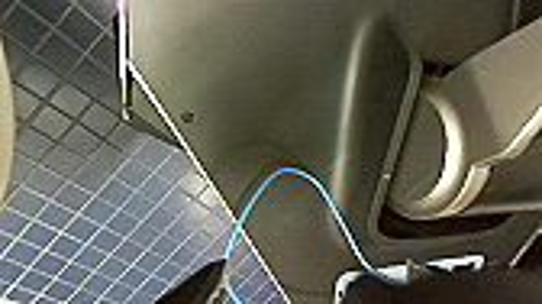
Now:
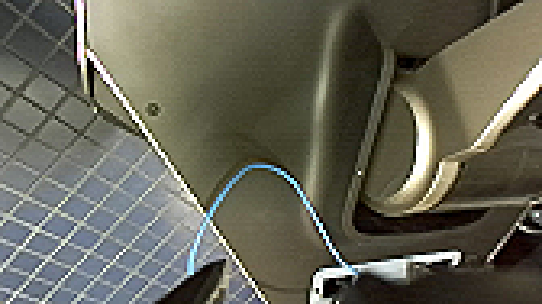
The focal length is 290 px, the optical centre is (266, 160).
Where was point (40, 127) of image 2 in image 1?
[65, 134]
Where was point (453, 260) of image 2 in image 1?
[476, 263]
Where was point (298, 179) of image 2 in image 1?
[324, 182]
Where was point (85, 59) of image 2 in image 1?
[125, 71]
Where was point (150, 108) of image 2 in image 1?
[184, 117]
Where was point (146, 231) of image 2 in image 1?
[166, 234]
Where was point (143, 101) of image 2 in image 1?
[178, 110]
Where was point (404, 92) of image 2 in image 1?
[432, 98]
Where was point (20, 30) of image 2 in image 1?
[50, 41]
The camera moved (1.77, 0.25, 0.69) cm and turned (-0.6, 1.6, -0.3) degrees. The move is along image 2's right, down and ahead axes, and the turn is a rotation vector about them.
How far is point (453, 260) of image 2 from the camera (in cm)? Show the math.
Match in image 1: (476, 263)
Lens distortion: small
Corrected for the turn = (476, 263) rotated by (0.6, -1.6, 0.3) degrees = (463, 259)
Shift in x = 463 - 453 = 10 px
Pixels from centre = 463 - 266 = 197 px
Depth = (focal length * move right - pixels from centre * move ahead) / shift = (290 * 1.77 - 197 * 0.69) / 10 = (513.3 - 135.93) / 10 = 377.37 / 10 = 37.7 cm
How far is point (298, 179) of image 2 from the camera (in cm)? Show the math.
Match in image 1: (324, 182)
Lens distortion: small
Corrected for the turn = (324, 182) rotated by (0.6, -1.6, 0.3) degrees = (315, 179)
Shift in x = 315 - 298 = 17 px
Pixels from centre = 315 - 266 = 49 px
Depth = (focal length * move right - pixels from centre * move ahead) / shift = (290 * 1.77 - 49 * 0.69) / 17 = (513.3 - 33.81) / 17 = 479.49 / 17 = 28.2 cm
